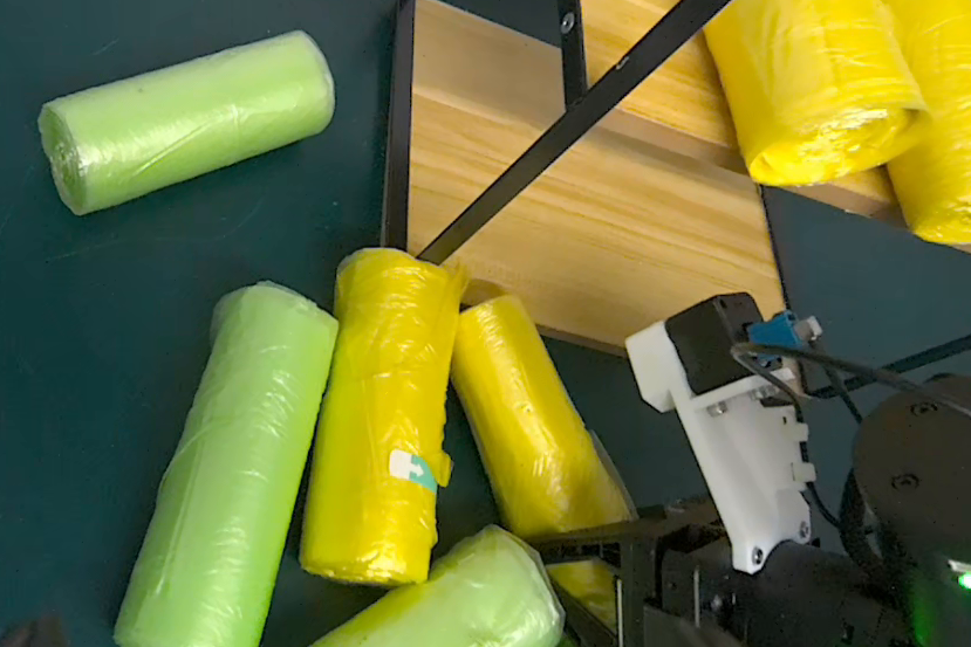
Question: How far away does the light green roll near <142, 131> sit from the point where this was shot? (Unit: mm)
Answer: 350

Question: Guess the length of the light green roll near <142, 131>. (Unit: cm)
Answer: 14.0

